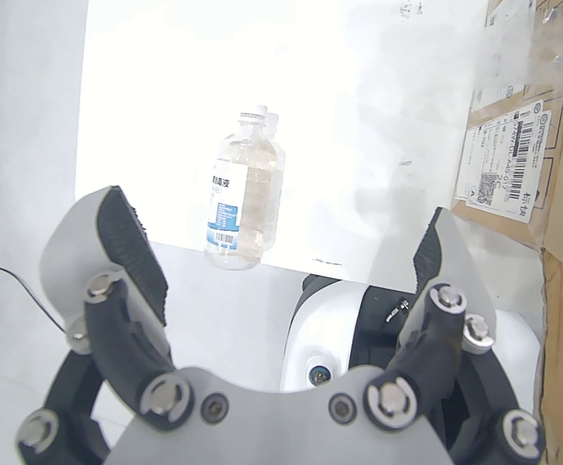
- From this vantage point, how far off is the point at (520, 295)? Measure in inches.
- I'd estimate 13.5 inches.
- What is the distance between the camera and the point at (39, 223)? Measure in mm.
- I'd estimate 1155 millimeters.
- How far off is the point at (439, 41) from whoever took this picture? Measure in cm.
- The camera is 29.7 centimeters from the point at (439, 41).
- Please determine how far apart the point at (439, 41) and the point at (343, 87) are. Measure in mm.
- Somewhere around 112 millimeters.
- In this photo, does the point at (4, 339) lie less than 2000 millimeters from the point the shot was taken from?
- Yes.
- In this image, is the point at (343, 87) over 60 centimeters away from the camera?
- No.
